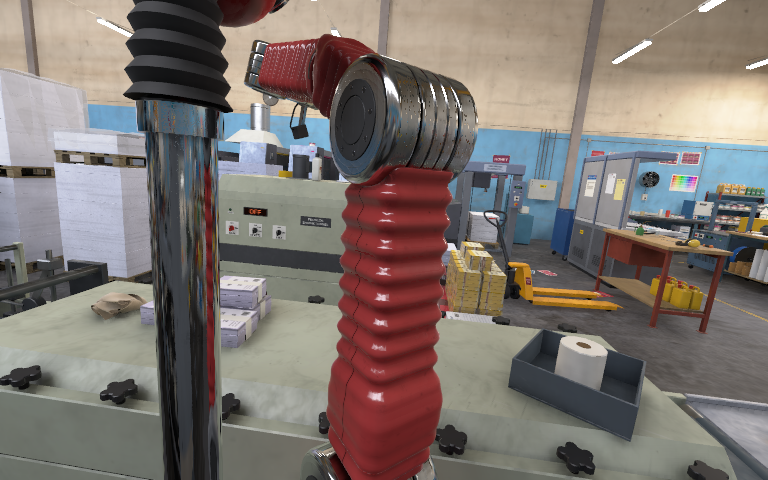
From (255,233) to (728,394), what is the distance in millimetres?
3545

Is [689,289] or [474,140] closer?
[474,140]

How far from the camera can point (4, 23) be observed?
31.946ft

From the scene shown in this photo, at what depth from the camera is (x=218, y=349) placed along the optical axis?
0.300 metres

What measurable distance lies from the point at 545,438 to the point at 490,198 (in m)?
8.970

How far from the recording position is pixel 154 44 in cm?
22.5

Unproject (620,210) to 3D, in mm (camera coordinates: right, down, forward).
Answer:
(3356, -419, 4875)

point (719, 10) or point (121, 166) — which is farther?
point (719, 10)

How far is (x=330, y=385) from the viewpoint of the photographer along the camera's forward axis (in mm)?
358

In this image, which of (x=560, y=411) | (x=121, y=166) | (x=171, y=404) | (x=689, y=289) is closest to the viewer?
(x=171, y=404)

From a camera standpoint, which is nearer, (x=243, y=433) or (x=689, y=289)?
(x=243, y=433)

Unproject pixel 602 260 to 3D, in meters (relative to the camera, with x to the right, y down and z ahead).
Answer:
(3.013, 0.283, 4.737)

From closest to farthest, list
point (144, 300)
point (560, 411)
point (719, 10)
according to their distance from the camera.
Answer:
1. point (560, 411)
2. point (144, 300)
3. point (719, 10)

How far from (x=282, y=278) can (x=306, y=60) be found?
2.010 metres

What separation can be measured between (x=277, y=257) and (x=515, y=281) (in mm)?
3110

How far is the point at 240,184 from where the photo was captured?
2.237 m

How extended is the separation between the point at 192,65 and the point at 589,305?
4.572 meters

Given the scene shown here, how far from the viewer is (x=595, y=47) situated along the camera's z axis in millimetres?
8118

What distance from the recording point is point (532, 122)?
866.6 centimetres

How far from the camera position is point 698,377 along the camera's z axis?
2699mm

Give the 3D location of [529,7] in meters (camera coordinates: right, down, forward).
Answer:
(3.483, -5.566, 8.223)

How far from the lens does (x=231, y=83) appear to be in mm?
9328

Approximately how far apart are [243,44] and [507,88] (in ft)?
22.887
